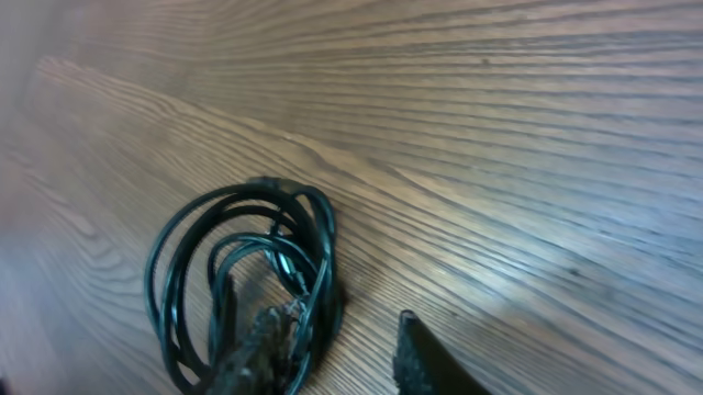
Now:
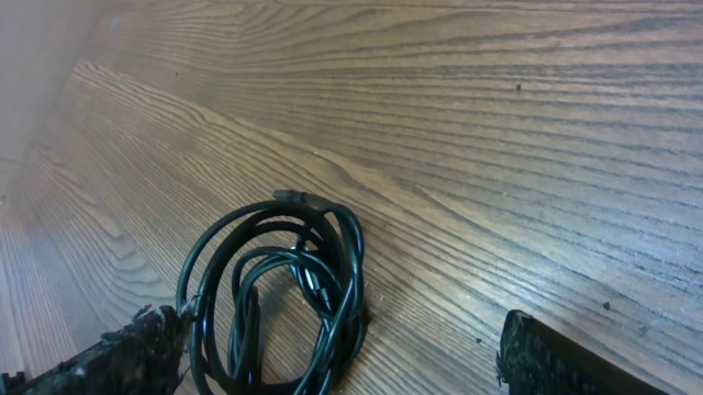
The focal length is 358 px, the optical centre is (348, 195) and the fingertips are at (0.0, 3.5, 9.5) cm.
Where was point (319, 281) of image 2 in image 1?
[294, 265]
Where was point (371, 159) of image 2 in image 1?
[344, 141]
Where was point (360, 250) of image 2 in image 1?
[333, 231]
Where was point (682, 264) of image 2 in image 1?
[644, 227]
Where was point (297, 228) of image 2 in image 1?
[269, 213]
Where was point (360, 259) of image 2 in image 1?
[333, 240]
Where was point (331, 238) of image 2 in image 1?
[304, 221]
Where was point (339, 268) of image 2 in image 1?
[314, 251]
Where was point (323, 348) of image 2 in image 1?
[301, 331]
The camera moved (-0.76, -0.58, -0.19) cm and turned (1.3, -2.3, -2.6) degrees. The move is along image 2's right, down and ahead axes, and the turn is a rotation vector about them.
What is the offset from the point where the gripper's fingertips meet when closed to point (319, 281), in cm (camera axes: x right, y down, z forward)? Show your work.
In image 1: (294, 265)
Lens distortion: small
Corrected for the turn = (294, 265) rotated by (-1.3, 2.3, 2.6) degrees = (305, 271)
Shift in x = 305 - 319 = -14 px
Pixels from centre = 305 - 348 = -43 px
Depth = (focal length * move right - pixels from centre * move ahead) / shift = (358 * (-0.76) - (-43) * (-0.19)) / (-14) = (-272.08 - 8.17) / (-14) = -280.25 / (-14) = 20.0 cm
Right of the camera = (x - centre x) * depth / focal length = (319 - 348) * 20.0 / 358 = -1.6 cm
Down from the camera = (y - centre y) * depth / focal length = (281 - 195) * 20.0 / 358 = 4.8 cm
From the fingertips = (right, down, depth) - fingertips = (-1.6, 4.8, 20.0) - (0.0, 3.5, 9.5) = (-1.6, 1.3, 10.5) cm
Would closing now pinch that exact spot? no
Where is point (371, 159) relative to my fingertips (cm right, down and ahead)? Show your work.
In image 1: (344, 141)
Lens distortion: small, but the point shifts too little to triangulate reliably
Depth by eye ~ 23.7 cm
Right of the camera = (x - centre x) * depth / focal length = (371 - 348) * 23.7 / 358 = 1.5 cm
Down from the camera = (y - centre y) * depth / focal length = (159 - 195) * 23.7 / 358 = -2.4 cm
From the fingertips = (right, down, depth) - fingertips = (1.5, -2.4, 23.7) - (0.0, 3.5, 9.5) = (1.5, -5.9, 14.2) cm
Would closing now pinch that exact spot? no
